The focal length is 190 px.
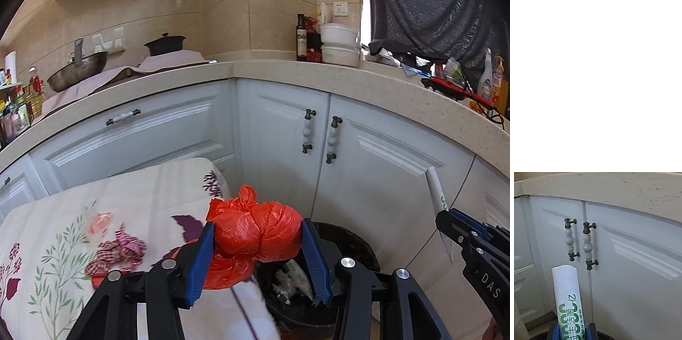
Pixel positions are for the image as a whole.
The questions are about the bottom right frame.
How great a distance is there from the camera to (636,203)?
274 mm

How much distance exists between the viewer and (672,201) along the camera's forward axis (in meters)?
0.22

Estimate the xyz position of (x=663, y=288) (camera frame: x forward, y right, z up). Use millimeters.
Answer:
(320, 118, -54)

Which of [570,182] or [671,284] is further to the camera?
[570,182]

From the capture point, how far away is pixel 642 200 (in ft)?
0.86

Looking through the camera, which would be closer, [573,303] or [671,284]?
[573,303]

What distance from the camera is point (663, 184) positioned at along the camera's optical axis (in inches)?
8.75

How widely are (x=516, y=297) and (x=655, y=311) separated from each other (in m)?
0.72

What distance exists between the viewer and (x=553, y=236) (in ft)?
2.11

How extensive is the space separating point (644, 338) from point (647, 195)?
310mm

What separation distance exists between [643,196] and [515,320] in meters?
0.50

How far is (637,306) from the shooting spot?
391mm

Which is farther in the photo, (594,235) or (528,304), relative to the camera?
(528,304)

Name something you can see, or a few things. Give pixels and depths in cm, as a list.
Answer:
- upright white paper sleeve (569,317): 11.9 cm

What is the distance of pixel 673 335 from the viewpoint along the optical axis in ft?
1.05

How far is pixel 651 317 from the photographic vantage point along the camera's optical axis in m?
0.36

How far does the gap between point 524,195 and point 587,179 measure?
47.6cm

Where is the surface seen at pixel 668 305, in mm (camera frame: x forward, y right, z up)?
(318, 130, -84)
